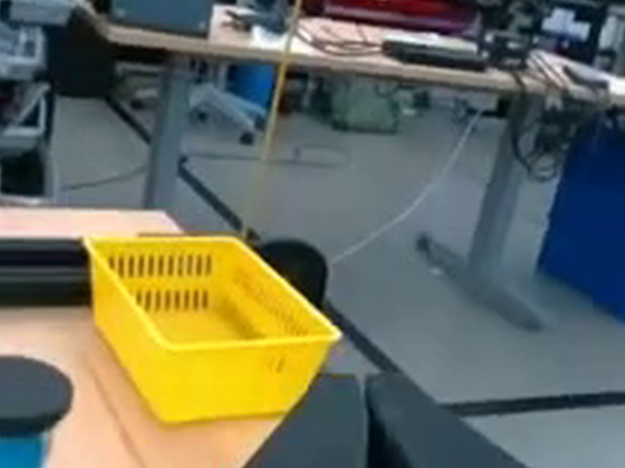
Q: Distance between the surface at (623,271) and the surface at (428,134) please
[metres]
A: around 1.864 metres
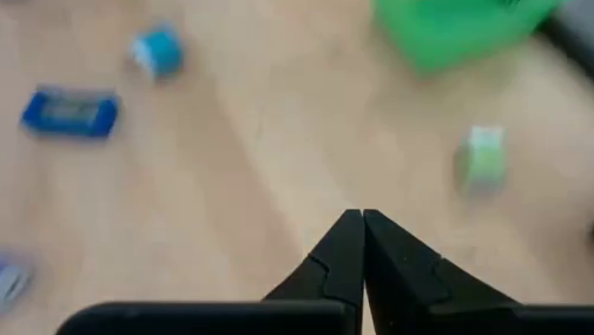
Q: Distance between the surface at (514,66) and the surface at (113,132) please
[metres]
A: around 0.351 metres
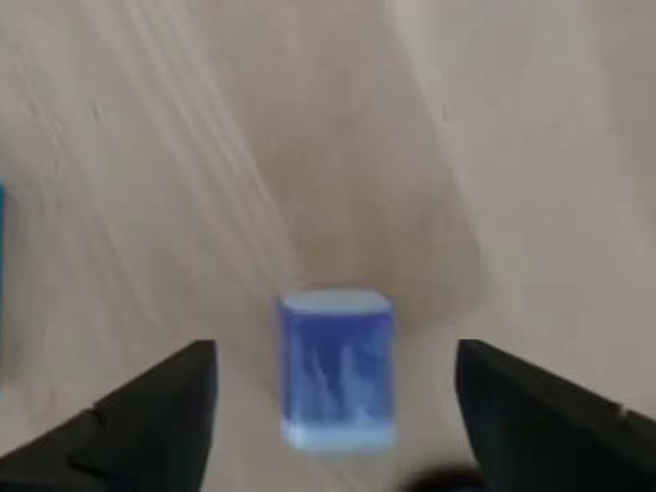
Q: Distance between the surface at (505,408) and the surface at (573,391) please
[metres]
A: around 0.010 metres
